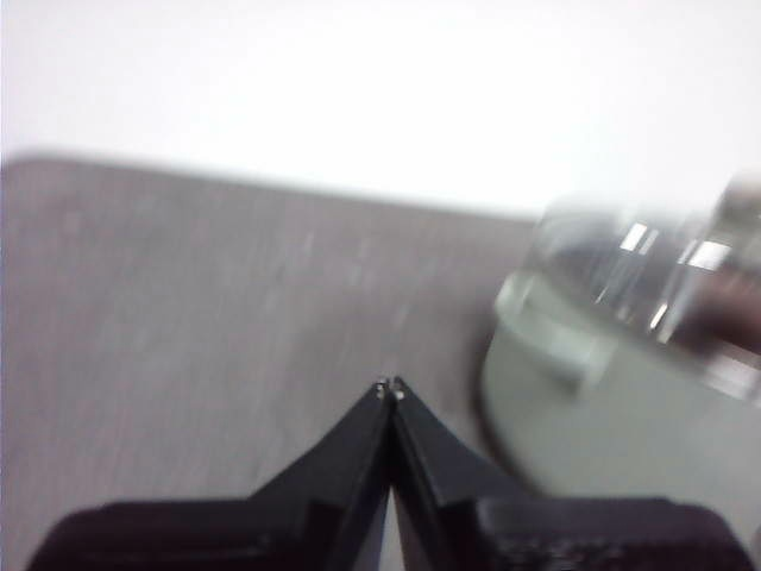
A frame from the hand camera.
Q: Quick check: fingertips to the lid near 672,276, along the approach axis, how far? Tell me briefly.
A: It's 279 millimeters.
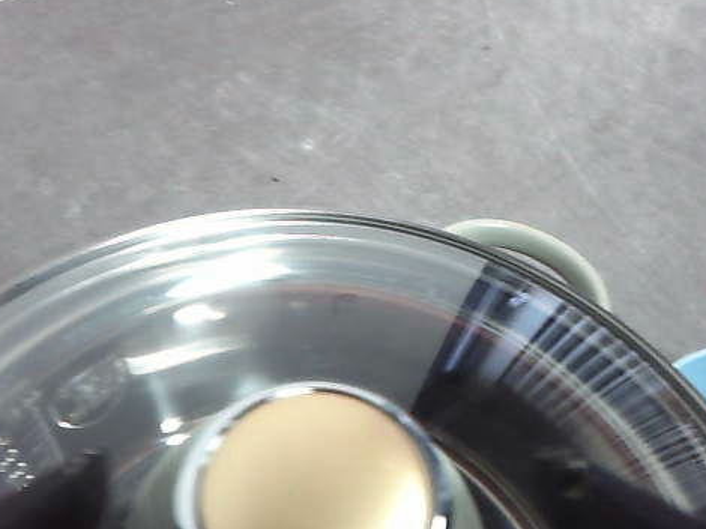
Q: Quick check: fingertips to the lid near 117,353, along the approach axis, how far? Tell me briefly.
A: It's 71 millimeters.
